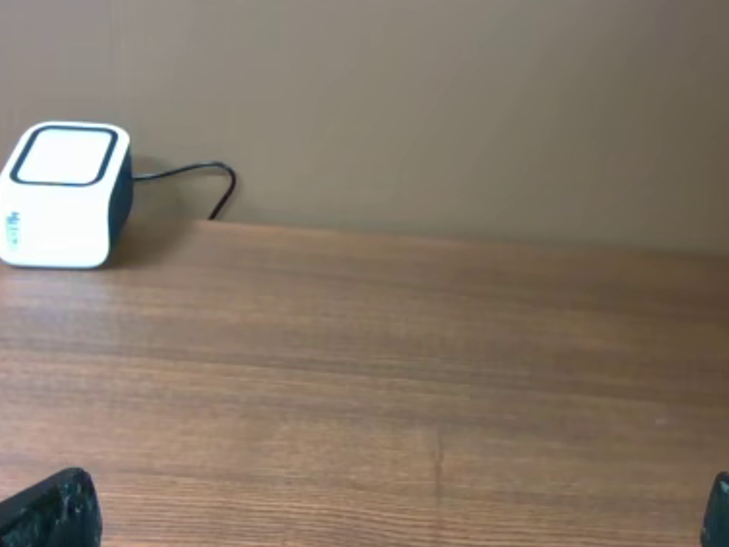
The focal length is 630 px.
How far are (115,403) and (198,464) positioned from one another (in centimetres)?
7.5

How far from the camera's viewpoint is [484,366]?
44.0 centimetres

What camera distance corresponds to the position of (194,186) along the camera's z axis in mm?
635

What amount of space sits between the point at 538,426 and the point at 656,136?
0.362 metres

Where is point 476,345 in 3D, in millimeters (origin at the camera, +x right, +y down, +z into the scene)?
(84, 53, 463)

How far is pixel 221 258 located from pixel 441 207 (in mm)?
225

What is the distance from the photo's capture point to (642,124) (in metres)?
0.595

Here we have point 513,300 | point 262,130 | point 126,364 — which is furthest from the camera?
point 262,130

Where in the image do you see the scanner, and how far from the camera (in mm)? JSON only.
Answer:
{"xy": [60, 196], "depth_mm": 503}

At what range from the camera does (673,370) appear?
0.452 meters

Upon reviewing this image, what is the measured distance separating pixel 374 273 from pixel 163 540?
30.3 cm

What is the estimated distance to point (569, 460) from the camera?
0.359 metres

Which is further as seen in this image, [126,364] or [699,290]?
[699,290]

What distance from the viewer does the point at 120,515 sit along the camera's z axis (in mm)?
310

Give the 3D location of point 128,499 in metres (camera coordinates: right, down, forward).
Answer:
(-0.117, 0.113, 0.318)

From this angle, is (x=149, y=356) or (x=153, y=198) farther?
(x=153, y=198)

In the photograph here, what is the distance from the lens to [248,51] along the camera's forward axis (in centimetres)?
57.7

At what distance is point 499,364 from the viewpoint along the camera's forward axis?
0.444 m
